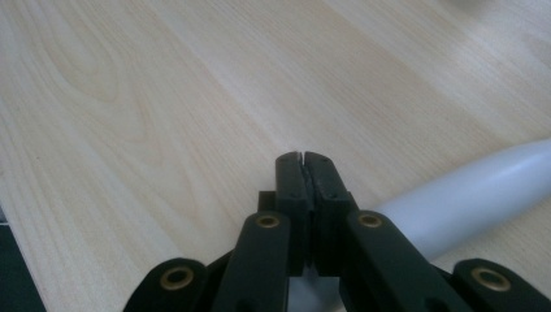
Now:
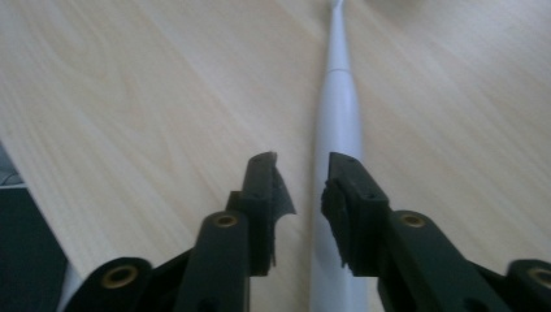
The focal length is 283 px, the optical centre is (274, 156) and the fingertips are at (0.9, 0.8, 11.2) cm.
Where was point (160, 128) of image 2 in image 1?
[181, 160]
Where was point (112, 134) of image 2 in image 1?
[122, 170]
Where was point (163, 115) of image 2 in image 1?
[184, 143]
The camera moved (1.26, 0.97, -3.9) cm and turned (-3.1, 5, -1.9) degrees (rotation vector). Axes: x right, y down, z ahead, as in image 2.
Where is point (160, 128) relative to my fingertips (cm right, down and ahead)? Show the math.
Match in image 1: (181, 160)
Lens distortion: small, but the shift is too small to rely on once the turn is undone
Depth ≈ 16.3 cm
Right of the camera = (x - centre x) × depth / focal length = (160 - 274) × 16.3 / 283 = -6.6 cm
Down from the camera = (y - centre y) × depth / focal length = (128 - 156) × 16.3 / 283 = -1.6 cm
From the fingertips = (right, down, depth) - fingertips = (-6.6, -1.6, 16.3) - (0.9, 0.8, 11.2) = (-7.5, -2.4, 5.1) cm
Would the fingertips close on that exact spot? no
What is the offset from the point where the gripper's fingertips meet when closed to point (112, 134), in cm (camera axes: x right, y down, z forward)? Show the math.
Match in image 1: (122, 170)
Lens distortion: small
Corrected for the turn = (122, 170) rotated by (3.1, -5, 1.9) degrees = (89, 149)
Parallax in x = 89 - 112 = -23 px
Pixels from centre = 89 - 274 = -185 px
Depth = (focal length × move right - pixels from centre × move ahead) / parallax = (283 × 1.26 - (-185) × (-3.9)) / (-23) = (356.58 - 721.5) / (-23) = -364.92 / (-23) = 15.9 cm
Right of the camera = (x - centre x) × depth / focal length = (112 - 274) × 15.9 / 283 = -9.1 cm
Down from the camera = (y - centre y) × depth / focal length = (134 - 156) × 15.9 / 283 = -1.2 cm
From the fingertips = (right, down, depth) - fingertips = (-9.1, -1.2, 15.9) - (0.9, 0.8, 11.2) = (-10.0, -2.0, 4.7) cm
Would the fingertips close on that exact spot? no
